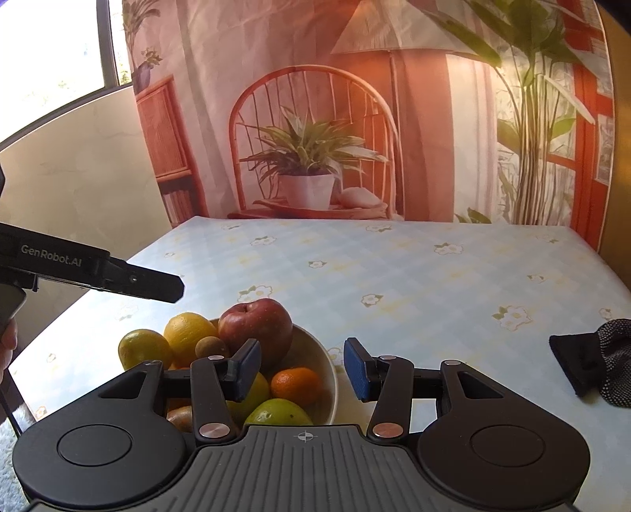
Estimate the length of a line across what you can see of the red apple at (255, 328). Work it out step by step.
True size ≈ 6.3 cm
Edge pixels: (238, 303), (279, 361)
Size in pixels = √((279 - 238)² + (361 - 303)²) = 71 px
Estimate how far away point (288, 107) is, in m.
0.562
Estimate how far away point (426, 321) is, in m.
0.282
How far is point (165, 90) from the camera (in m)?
0.628
